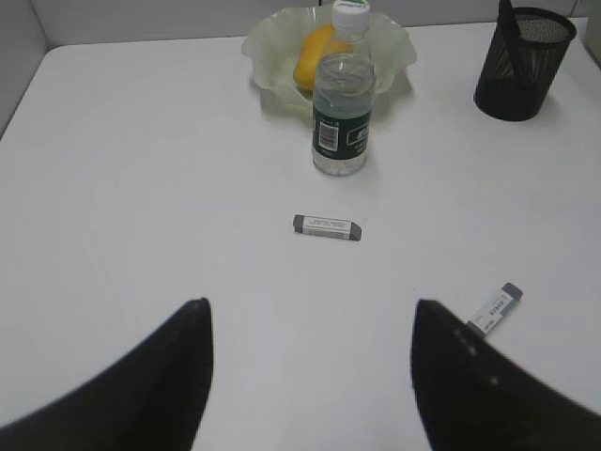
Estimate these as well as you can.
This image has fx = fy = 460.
Q1. Report the depth value at the surface at 22,107. Report lengths in cm.
A1. 57

Q2. Tell me which of the surface at 177,129 and the surface at 513,340 sits nearer to the lens.
A2. surface at 513,340

Q3. From this vantage point, how far off is the surface at 570,280 (cm)?
A3. 40

Q4. Looking at this photo, what's the depth of the surface at 11,326 (cm)?
A4. 38

Q5. From this vantage point, how far off is the surface at 322,93 (cm)?
A5. 43

Q6. What's the range from the camera to the surface at 226,343 (cm)?
A6. 37

Q7. Can you estimate how far the surface at 513,340 is from the surface at 11,326 (cm)?
A7. 40

